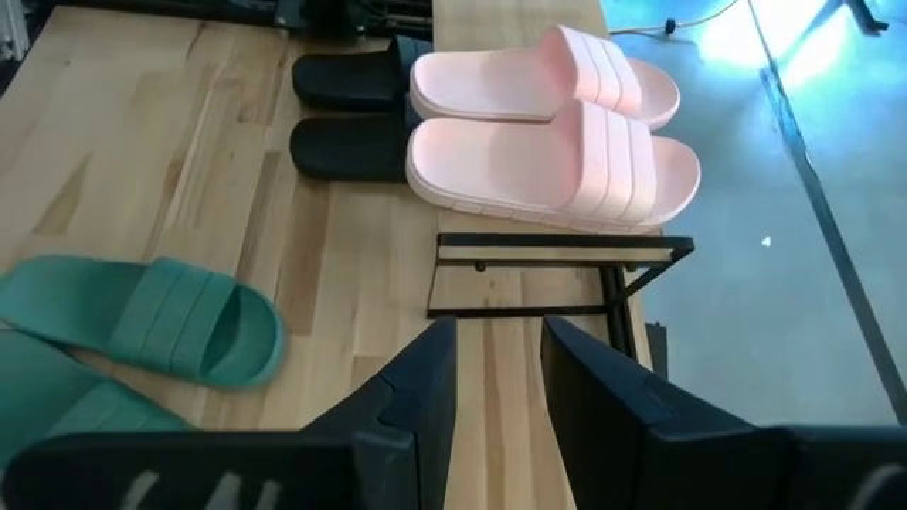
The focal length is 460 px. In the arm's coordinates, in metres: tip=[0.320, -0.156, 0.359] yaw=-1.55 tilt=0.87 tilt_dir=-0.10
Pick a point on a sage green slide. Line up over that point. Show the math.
Sage green slide: pixel (162, 313)
Spot straight below the gripper: (422, 463)
Gap right in the picture ≈ -0.238 m
Gap up in the picture ≈ 0.113 m
Picture right, in the arm's axes = (cos(yaw), sin(yaw)) = (cos(-1.55), sin(-1.55)) = (0.021, -1.000)
Picture up, in the arm's axes = (-sin(yaw), cos(yaw)) = (1.000, 0.021)
Move = gap right * picture right + gap up * picture up = -0.238 * (0.021, -1.000) + 0.113 * (1.000, 0.021) = (0.108, 0.240) m
New position = tip + move = (0.320, -0.156) + (0.108, 0.240) = (0.428, 0.084) m
Distance to move = sqrt(0.108^2 + 0.240^2) = 0.263 m
Lined up before moving (within 0.02 m)? 0.263 >= 0.02, so no
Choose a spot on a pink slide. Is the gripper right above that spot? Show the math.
Pink slide: pixel (512, 85)
Spot straight below the gripper: (422, 463)
Gap right in the picture ≈ 0.058 m
Gap up in the picture ≈ 0.300 m
Picture right, in the arm's axes = (cos(yaw), sin(yaw)) = (cos(-1.55), sin(-1.55)) = (0.021, -1.000)
Picture up, in the arm's axes = (-sin(yaw), cos(yaw)) = (1.000, 0.021)
Move = gap right * picture right + gap up * picture up = 0.058 * (0.021, -1.000) + 0.300 * (1.000, 0.021) = (0.301, -0.052) m
New position = tip + move = (0.320, -0.156) + (0.301, -0.052) = (0.621, -0.208) m
Distance to move = sqrt(0.301^2 + (-0.052)^2) = 0.305 m
Lined up (within 0.02 m)? 0.305 >= 0.02, so no
